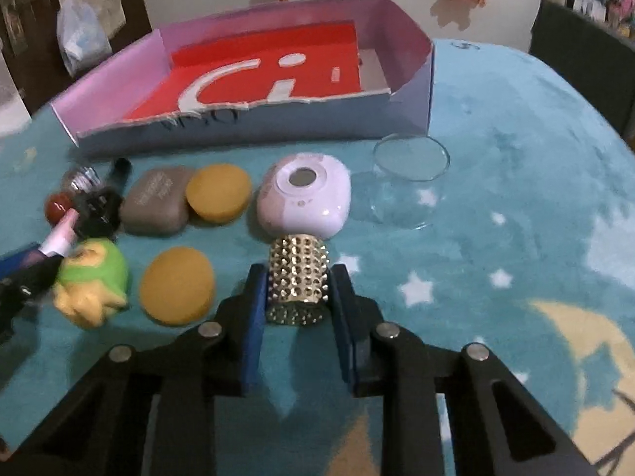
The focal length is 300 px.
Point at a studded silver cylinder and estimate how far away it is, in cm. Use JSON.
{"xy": [297, 289], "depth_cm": 10.9}
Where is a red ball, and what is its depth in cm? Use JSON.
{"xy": [59, 203], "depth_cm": 17.7}
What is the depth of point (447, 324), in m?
0.11
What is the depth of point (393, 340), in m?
0.07
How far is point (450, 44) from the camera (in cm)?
33.9
